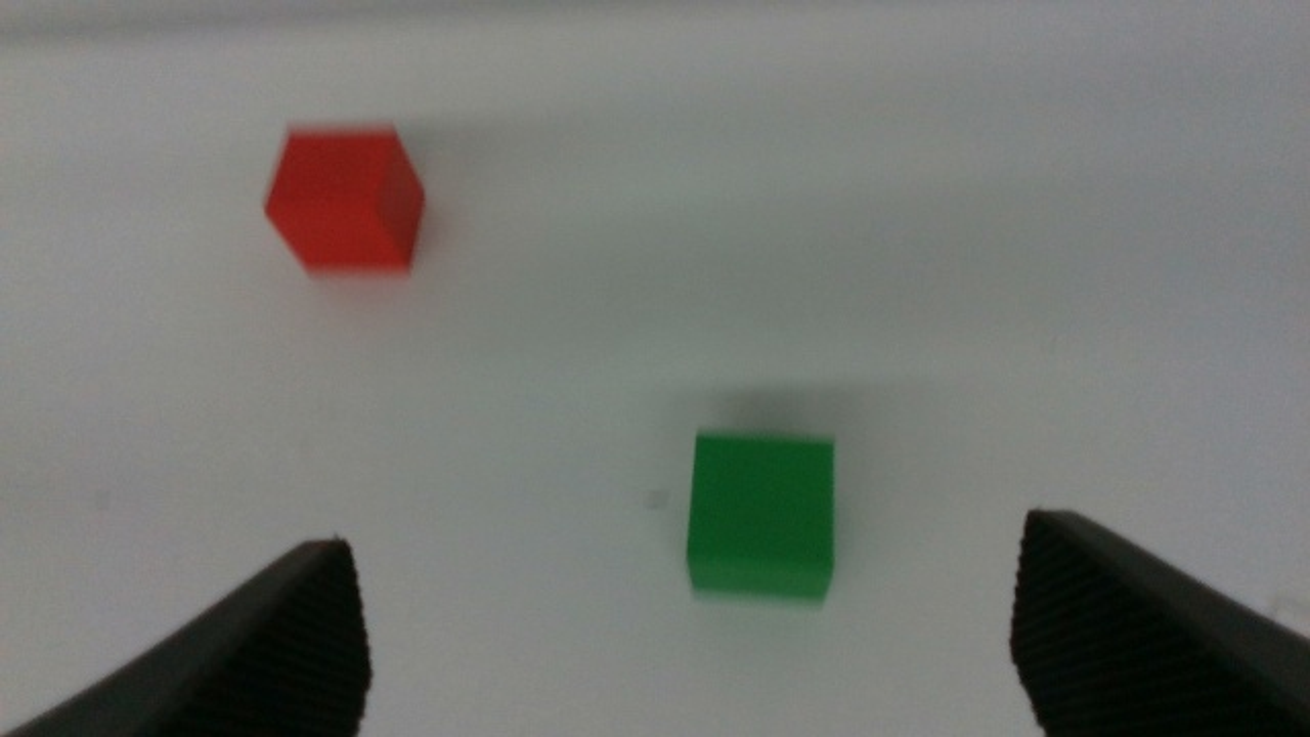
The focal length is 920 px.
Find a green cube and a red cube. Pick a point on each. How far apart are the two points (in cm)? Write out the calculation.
Green cube: pixel (762, 510), depth ~ 30.6 cm
Red cube: pixel (344, 199), depth ~ 39.0 cm
Difference in the image plane ~ 20.3 cm
Depth difference = 39.0 - 30.6 = 8.4 cm
Straight-line distance = sqrt(difference in the image plane**2 + depth difference**2) = sqrt(20.3**2 + 8.4**2) = 22.0 cm
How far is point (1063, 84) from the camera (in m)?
0.452
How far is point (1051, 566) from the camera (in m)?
0.117
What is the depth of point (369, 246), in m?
0.418
